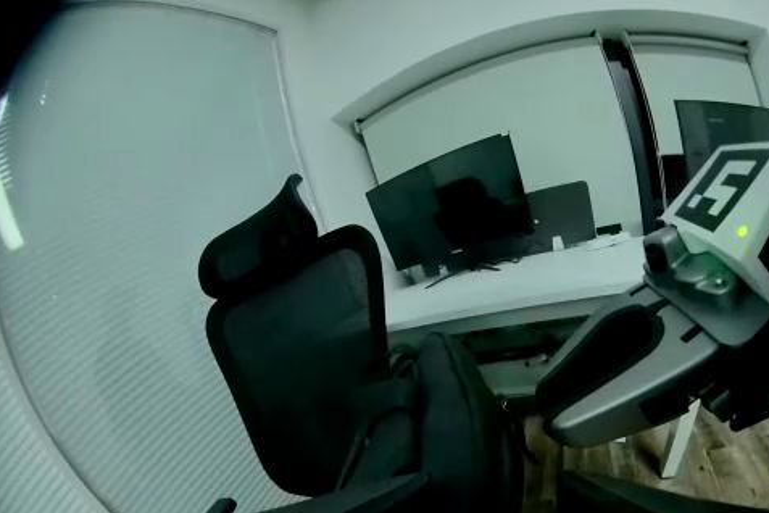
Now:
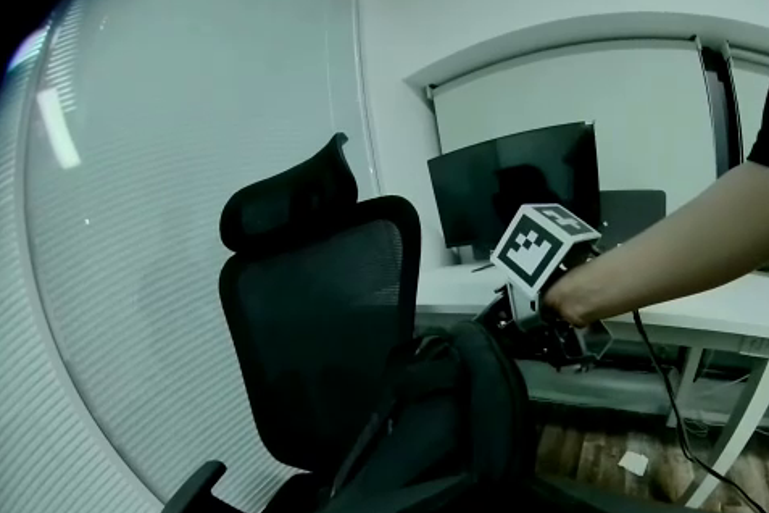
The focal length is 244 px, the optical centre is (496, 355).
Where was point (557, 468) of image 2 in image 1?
[545, 453]
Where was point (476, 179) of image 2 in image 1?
[415, 202]
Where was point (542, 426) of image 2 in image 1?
[524, 419]
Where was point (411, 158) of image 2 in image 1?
[350, 193]
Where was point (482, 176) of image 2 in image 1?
[421, 198]
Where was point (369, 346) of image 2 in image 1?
[349, 363]
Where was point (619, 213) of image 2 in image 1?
[548, 209]
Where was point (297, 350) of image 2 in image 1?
[283, 382]
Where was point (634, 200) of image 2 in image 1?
[559, 195]
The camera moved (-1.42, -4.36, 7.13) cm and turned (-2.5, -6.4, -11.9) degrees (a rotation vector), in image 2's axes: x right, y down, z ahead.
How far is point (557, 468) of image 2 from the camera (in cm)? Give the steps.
Same point in image 1: (545, 453)
Lens distortion: too large to triangulate
Depth by eye ≈ 105.5 cm
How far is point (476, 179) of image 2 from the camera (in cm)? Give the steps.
Same point in image 1: (415, 202)
Lens distortion: too large to triangulate
Depth by eye ≈ 79.7 cm
